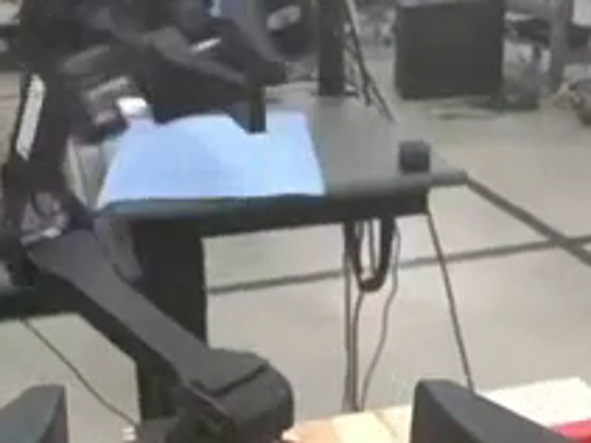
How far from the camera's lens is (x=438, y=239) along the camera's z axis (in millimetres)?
3589

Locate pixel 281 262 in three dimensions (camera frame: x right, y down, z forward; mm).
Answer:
(-66, 157, 3514)

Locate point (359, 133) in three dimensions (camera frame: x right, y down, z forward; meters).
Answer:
(0.089, -0.130, 1.395)

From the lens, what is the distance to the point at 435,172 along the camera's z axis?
3.999 ft

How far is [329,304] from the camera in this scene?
317.7cm

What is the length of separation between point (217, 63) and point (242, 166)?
660 millimetres

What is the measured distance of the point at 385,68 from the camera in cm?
523.1

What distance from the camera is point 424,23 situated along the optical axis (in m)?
5.064

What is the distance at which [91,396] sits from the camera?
257.7 cm

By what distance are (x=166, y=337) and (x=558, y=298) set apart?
2577 mm

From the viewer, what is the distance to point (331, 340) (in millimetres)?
2940

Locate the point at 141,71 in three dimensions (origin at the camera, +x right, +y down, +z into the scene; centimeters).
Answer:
(-10.0, -9.6, 58.0)

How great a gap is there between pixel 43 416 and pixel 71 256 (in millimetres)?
739

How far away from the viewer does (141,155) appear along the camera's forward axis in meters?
1.273

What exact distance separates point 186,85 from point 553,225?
3299mm

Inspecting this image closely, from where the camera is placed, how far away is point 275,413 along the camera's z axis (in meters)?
0.711

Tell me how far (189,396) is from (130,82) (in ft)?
0.843
